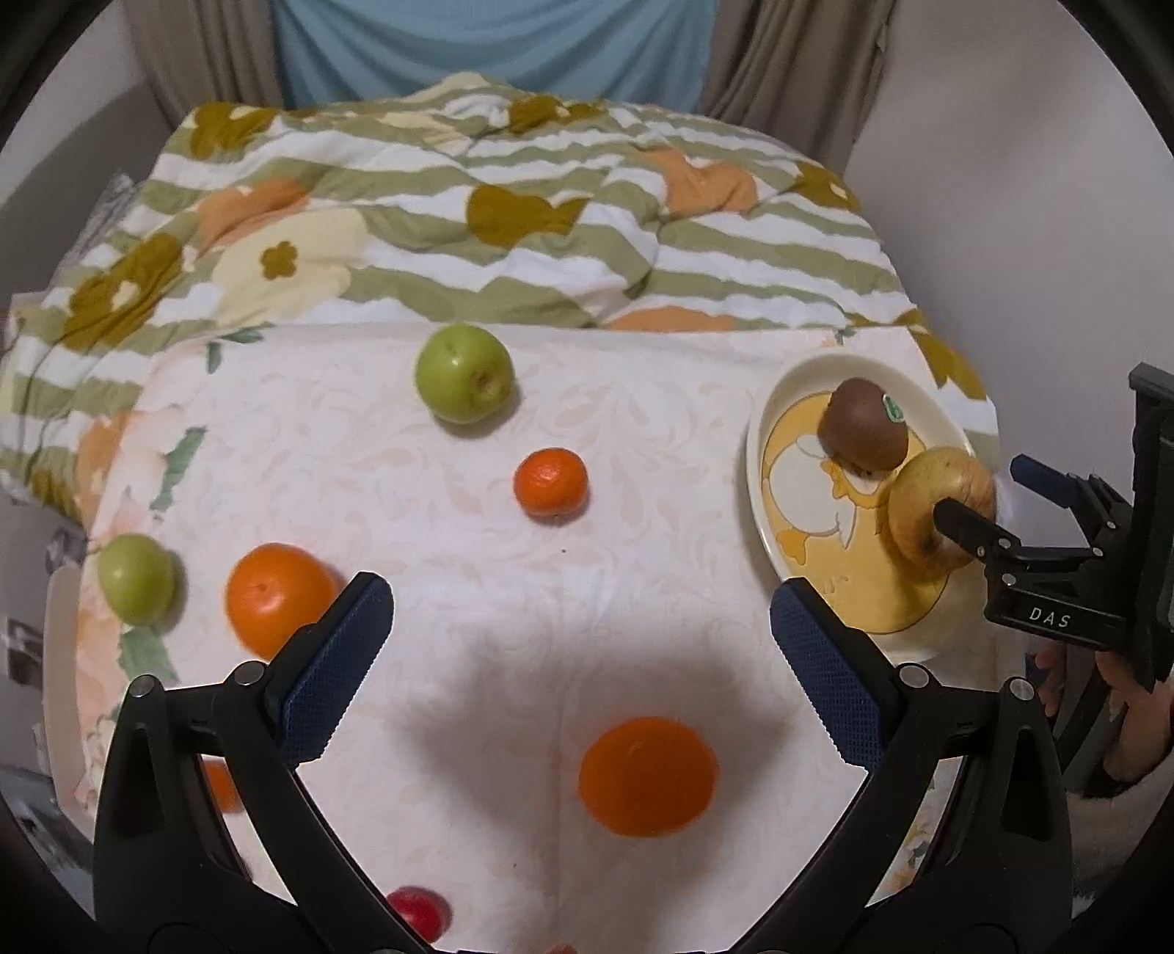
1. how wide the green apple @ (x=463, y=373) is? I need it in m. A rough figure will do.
Probably around 0.05 m.
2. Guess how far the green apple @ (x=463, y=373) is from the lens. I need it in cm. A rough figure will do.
Estimated at 22 cm.
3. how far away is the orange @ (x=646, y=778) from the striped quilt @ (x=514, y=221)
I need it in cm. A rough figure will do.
The distance is about 63 cm.
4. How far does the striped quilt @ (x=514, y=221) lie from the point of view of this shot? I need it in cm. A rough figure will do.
Somewhere near 57 cm.
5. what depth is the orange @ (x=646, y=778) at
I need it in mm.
140 mm, roughly.
